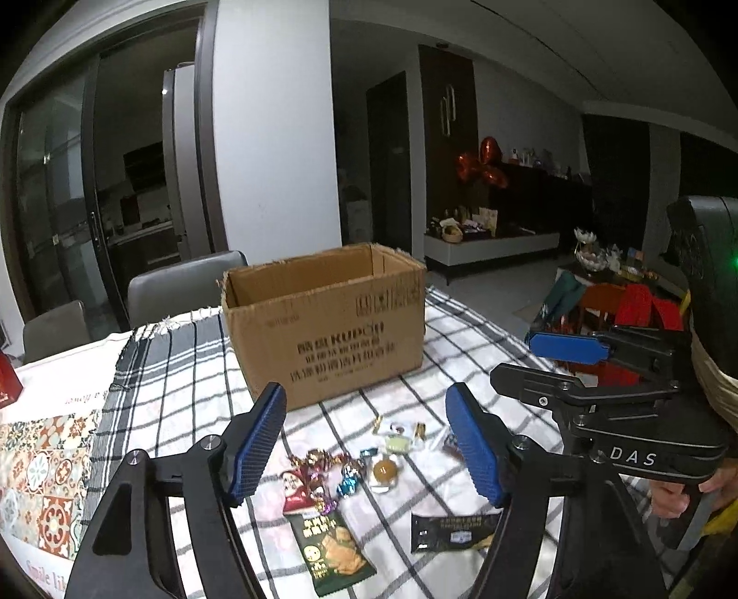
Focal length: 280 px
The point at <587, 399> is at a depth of 90 millimeters.
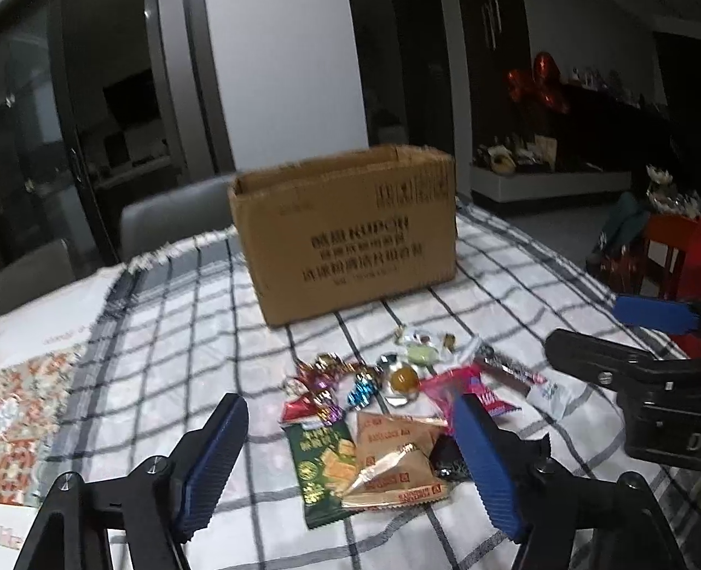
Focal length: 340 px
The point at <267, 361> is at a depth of 327 millimeters.
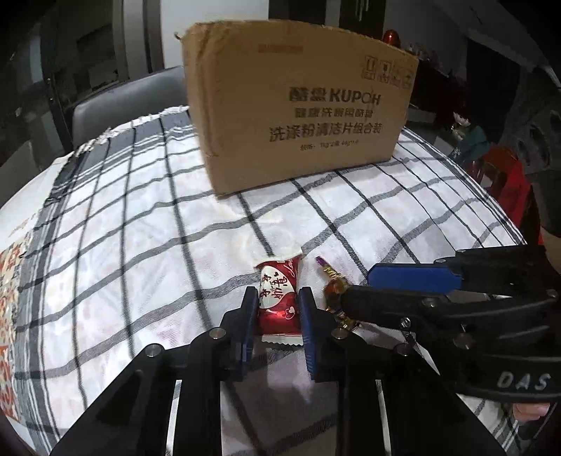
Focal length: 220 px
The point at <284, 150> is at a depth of 179 millimeters.
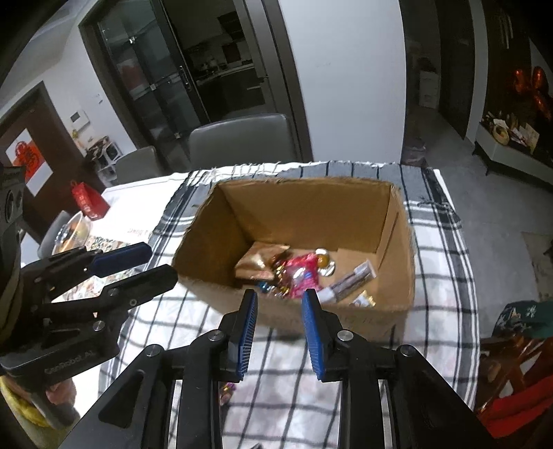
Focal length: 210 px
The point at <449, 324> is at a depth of 223 millimeters.
